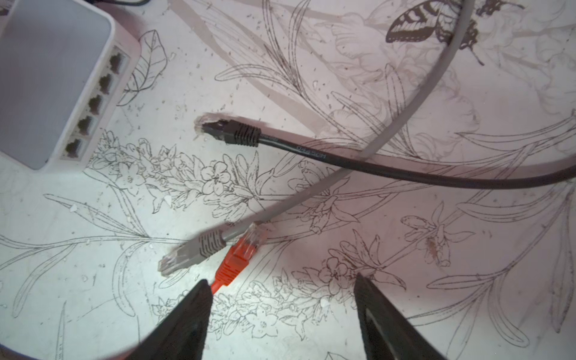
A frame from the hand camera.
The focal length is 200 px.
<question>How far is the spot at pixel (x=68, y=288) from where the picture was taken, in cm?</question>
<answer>Approximately 14.2 cm.</answer>
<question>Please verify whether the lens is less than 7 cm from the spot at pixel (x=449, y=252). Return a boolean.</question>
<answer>False</answer>
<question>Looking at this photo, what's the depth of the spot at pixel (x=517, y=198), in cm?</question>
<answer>Approximately 13.4 cm.</answer>
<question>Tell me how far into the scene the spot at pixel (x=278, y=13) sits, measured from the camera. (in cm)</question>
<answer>Approximately 14.3 cm.</answer>
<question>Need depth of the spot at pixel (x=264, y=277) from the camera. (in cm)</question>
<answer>Approximately 13.7 cm.</answer>
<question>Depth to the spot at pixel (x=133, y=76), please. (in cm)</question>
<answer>Approximately 14.6 cm.</answer>
